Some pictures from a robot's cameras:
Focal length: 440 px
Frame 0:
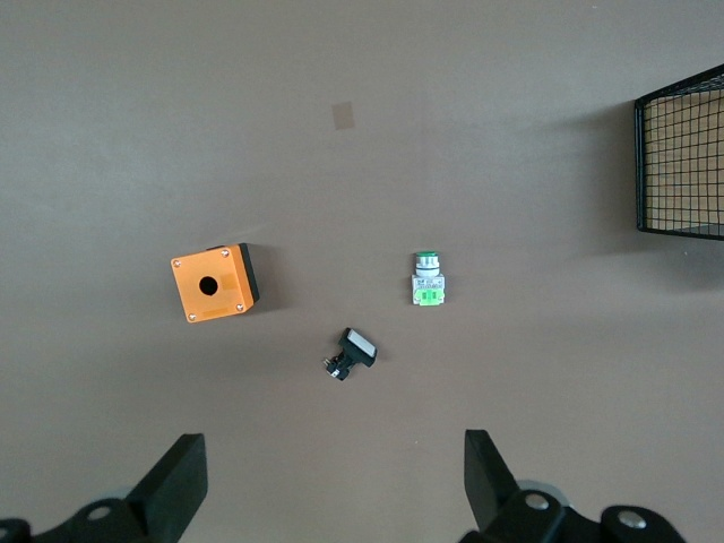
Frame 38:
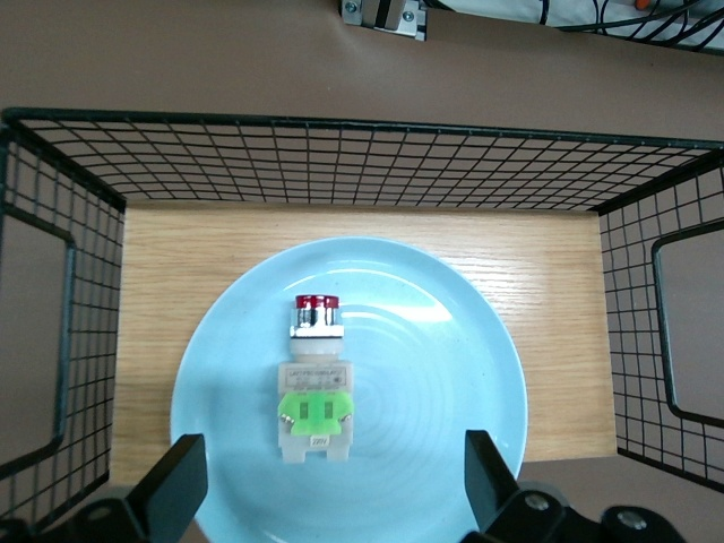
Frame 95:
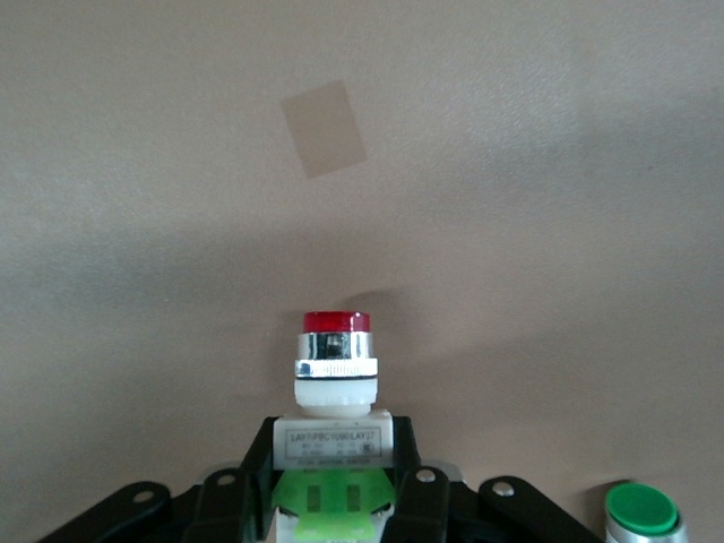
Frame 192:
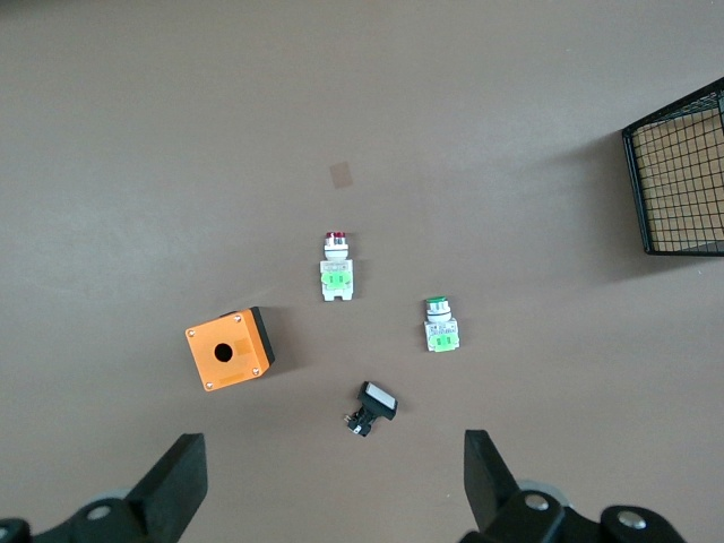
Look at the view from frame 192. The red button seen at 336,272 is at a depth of 525 mm.
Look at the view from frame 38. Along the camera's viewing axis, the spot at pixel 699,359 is 450 mm out.
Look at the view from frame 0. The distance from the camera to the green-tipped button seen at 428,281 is 526 mm.
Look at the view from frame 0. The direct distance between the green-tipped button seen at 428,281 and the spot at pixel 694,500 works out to 490 mm.
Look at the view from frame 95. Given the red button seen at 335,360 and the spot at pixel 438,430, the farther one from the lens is the spot at pixel 438,430.
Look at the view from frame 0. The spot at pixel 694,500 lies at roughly 600 mm from the camera.
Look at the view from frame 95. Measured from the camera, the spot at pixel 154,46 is 150 mm away.
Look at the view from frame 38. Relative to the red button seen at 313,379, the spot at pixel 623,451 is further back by 46 mm.
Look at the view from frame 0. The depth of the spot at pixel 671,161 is 510 mm.
